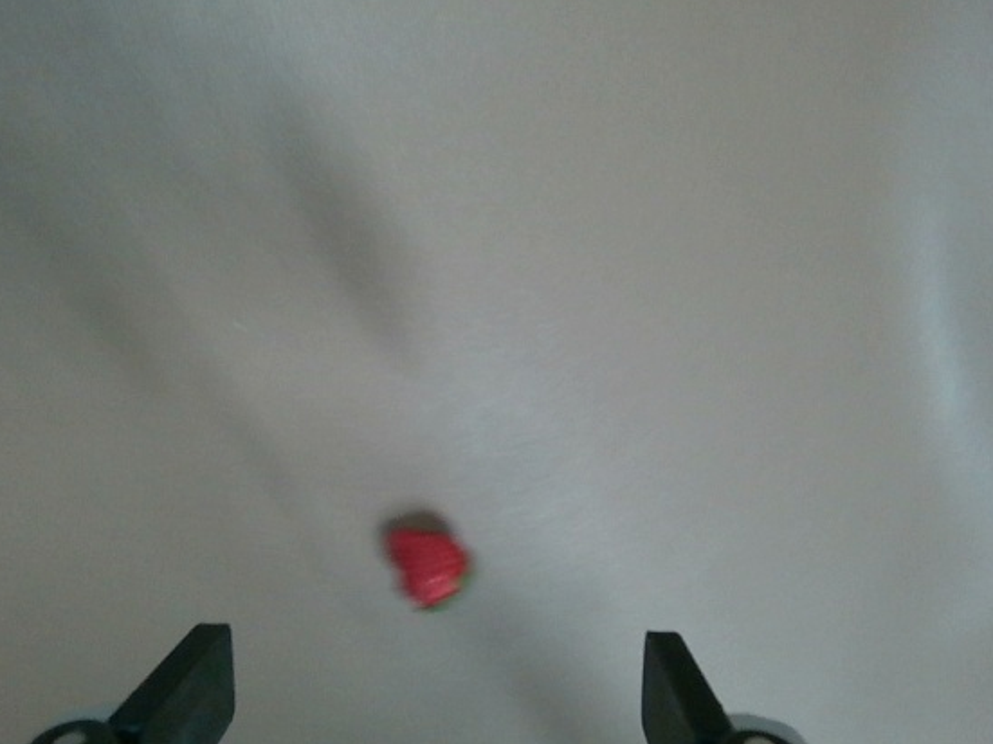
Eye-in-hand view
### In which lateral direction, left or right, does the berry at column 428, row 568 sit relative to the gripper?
left

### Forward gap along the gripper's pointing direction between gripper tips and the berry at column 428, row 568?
0.113m

